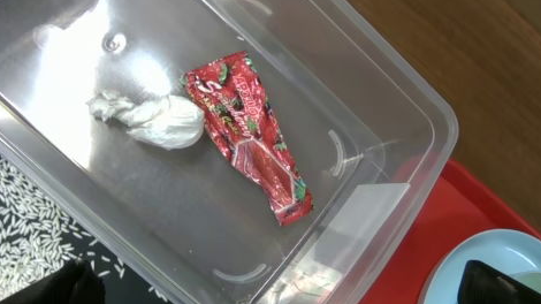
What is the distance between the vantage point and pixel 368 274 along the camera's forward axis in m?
0.193

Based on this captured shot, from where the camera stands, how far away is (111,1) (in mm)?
292

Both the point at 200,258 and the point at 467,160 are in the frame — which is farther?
the point at 467,160

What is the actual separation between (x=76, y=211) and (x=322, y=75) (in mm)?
207

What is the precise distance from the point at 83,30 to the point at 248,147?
0.500ft

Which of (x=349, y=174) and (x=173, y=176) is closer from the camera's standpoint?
(x=173, y=176)

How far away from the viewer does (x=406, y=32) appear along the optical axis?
36.4 centimetres

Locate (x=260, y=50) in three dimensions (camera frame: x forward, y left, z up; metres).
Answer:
(0.312, 0.008, 0.085)

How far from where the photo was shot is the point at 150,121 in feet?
0.817

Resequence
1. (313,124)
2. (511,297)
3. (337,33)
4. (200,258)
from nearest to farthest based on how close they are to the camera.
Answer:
1. (511,297)
2. (337,33)
3. (200,258)
4. (313,124)

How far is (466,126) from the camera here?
0.360 m

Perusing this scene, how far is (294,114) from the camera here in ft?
1.015

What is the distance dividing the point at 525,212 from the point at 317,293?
266mm

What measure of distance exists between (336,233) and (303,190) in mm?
39

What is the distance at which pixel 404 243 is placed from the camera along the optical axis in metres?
0.315

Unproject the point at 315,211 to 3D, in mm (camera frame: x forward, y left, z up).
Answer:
(299, -37, -47)

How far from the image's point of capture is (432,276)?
1.001 feet

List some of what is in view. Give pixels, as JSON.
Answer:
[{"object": "clear tub", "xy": [402, 101]}]
